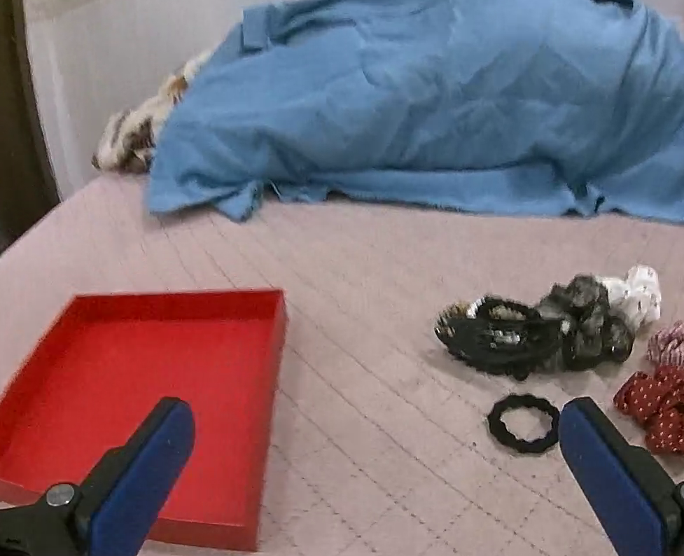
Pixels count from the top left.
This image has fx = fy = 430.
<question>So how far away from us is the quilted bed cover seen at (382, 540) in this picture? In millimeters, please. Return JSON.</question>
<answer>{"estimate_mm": 217}</answer>
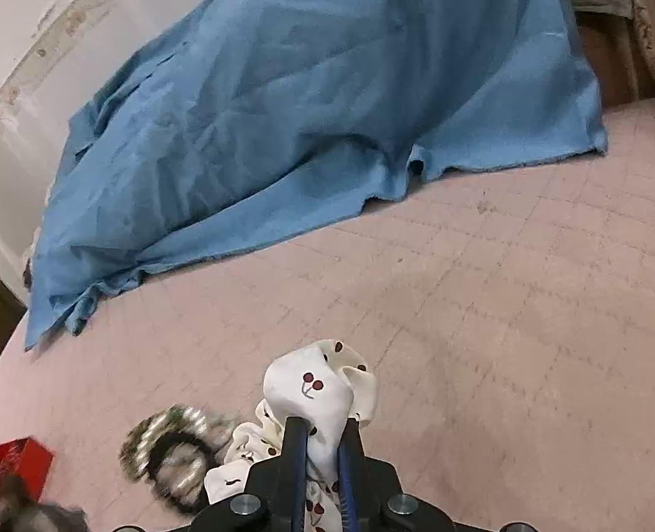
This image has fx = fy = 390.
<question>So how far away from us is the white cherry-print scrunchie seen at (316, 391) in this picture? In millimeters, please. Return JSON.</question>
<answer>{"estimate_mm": 109}</answer>
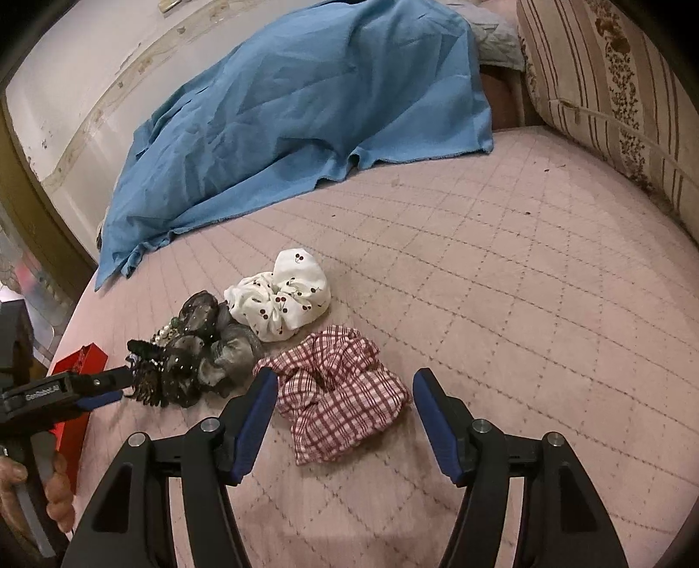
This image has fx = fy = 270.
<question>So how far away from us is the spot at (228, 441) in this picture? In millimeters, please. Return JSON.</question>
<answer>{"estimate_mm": 68}</answer>
